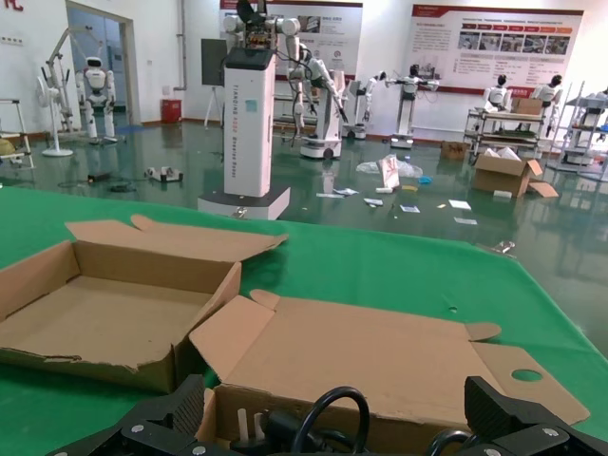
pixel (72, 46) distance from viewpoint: 543 cm.
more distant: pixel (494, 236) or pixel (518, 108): Pixel (518, 108).
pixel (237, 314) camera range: 40 cm.
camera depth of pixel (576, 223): 345 cm.
